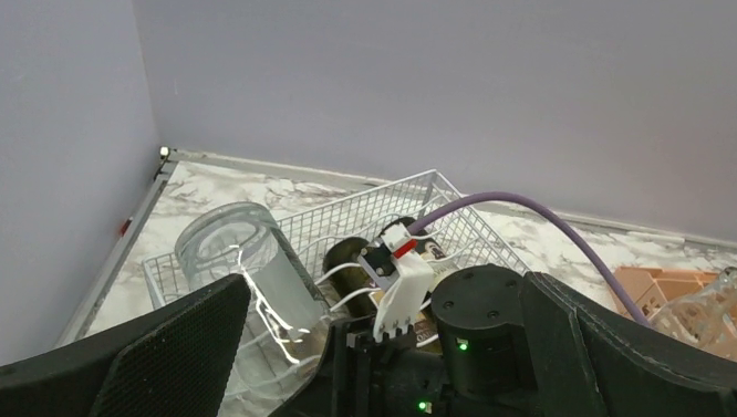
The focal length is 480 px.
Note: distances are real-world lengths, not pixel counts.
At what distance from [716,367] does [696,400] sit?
1.7 cm

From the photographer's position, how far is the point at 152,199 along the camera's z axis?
746mm

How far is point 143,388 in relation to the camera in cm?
9.2

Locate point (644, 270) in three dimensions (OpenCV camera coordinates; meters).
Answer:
(0.436, 0.098, 0.718)

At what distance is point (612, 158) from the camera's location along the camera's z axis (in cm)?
78.3

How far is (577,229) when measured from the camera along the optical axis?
0.84 metres

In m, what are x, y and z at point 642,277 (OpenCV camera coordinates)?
(0.405, 0.101, 0.671)

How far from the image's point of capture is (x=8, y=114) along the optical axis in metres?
0.46

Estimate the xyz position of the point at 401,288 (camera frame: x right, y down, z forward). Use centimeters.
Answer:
(2.4, 5.7, 33.9)

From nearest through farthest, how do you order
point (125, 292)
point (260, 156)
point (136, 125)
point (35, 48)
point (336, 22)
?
point (35, 48) < point (125, 292) < point (336, 22) < point (136, 125) < point (260, 156)

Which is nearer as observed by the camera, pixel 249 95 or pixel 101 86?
pixel 101 86

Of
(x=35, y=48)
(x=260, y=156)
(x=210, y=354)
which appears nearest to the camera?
(x=210, y=354)

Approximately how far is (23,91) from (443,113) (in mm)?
520

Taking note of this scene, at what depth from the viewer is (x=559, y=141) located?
0.77 metres

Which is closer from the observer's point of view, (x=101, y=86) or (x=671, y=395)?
(x=671, y=395)

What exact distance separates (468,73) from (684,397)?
685 millimetres

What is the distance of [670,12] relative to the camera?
61.7cm

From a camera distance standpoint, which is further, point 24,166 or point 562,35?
point 562,35

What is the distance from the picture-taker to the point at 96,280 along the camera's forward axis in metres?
0.65

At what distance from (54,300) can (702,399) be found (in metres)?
0.66

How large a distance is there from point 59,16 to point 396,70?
403 mm

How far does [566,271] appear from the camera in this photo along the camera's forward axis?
2.487ft

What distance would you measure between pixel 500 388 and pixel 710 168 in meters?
0.75
